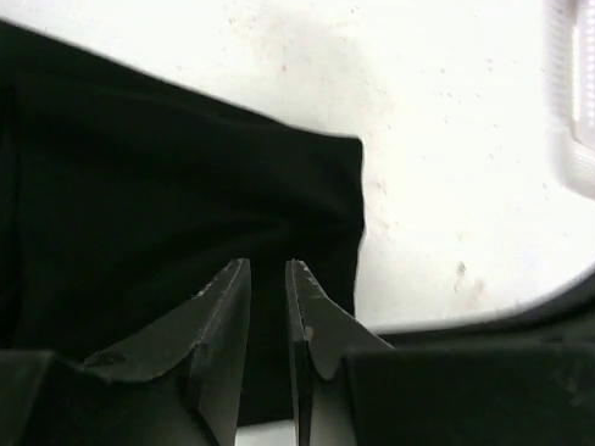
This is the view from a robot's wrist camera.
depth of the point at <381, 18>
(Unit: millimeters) roughly 336 mm
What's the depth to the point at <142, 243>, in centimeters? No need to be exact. roughly 22 cm
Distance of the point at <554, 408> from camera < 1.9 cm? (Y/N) N
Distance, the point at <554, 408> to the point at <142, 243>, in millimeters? roughly 208 mm
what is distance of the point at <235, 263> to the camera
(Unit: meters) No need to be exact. roughly 0.14 m
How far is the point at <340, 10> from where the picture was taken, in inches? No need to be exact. roughly 12 in
